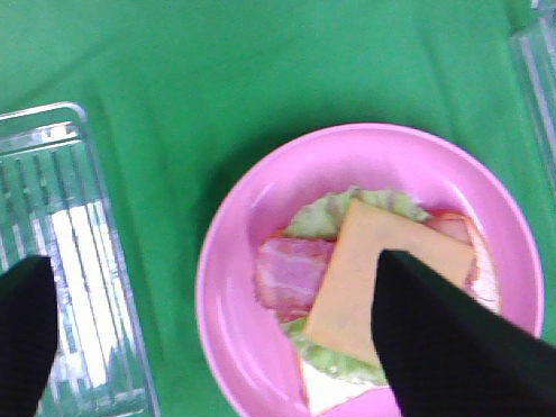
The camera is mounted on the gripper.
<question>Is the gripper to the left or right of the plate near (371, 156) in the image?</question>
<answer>left</answer>
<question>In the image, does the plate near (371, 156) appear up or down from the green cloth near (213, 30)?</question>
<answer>down</answer>
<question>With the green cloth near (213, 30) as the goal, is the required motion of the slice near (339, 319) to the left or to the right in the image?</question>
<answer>left</answer>
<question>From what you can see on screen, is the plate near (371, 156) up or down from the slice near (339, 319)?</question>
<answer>up</answer>
